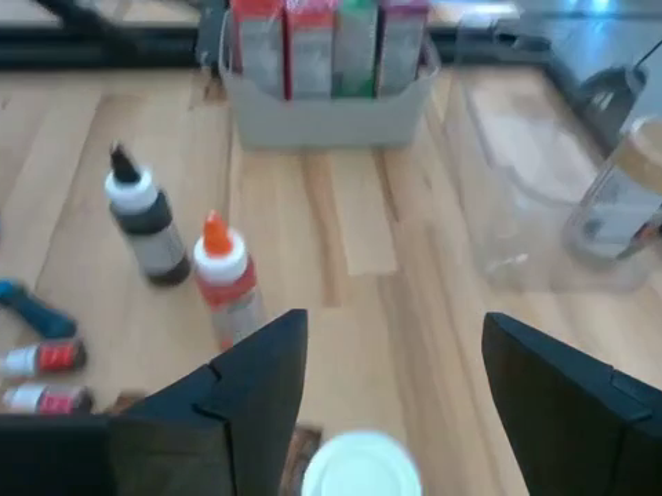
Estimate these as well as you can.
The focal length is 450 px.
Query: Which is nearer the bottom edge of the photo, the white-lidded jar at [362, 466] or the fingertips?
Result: The white-lidded jar at [362, 466] is closer to the bottom edge than the fingertips.
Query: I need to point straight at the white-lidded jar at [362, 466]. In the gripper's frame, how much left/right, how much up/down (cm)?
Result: You'd move 1.1 centimeters left and 8.1 centimeters down.
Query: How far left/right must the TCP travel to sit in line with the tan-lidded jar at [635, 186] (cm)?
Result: 17.8 centimeters right, more or less.
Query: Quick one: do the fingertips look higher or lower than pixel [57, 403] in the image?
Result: In the image, the fingertips appear higher than pixel [57, 403].
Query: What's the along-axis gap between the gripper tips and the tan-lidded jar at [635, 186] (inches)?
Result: Approximately 8.2 inches.
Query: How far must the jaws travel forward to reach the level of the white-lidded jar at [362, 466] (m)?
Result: The white-lidded jar at [362, 466] is 0.034 meters ahead.
